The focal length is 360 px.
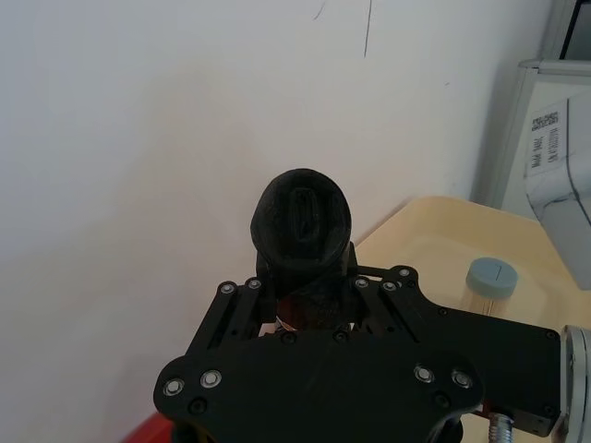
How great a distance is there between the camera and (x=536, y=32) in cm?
88.2

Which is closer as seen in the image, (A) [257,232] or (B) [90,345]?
(A) [257,232]

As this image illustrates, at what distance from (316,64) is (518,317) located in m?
0.394

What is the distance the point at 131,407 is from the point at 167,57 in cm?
26.2

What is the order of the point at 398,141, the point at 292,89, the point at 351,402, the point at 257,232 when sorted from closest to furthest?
1. the point at 351,402
2. the point at 257,232
3. the point at 292,89
4. the point at 398,141

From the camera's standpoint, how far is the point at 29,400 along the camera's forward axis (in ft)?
0.733

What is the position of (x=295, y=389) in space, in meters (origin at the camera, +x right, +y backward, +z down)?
(0.000, -0.093, 0.043)

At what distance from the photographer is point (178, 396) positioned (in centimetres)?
9.3

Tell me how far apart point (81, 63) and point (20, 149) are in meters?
0.054

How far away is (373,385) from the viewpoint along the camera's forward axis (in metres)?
0.094

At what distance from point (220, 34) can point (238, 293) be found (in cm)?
18.6

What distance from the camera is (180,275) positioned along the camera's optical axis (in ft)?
0.952

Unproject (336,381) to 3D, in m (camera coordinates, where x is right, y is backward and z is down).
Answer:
(0.011, -0.095, 0.042)

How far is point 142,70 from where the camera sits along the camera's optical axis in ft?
0.706

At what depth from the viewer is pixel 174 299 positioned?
291 mm

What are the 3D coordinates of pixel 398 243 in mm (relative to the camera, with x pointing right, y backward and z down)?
(160, -560, 31)

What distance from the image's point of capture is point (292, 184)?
147mm

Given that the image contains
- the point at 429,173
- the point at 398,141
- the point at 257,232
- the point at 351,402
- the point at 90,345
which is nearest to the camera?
the point at 351,402

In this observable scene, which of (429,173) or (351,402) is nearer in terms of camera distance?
(351,402)

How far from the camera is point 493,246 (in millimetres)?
539

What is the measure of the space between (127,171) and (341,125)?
24.3 centimetres

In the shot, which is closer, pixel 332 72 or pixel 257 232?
pixel 257 232

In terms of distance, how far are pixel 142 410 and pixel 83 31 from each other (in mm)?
276
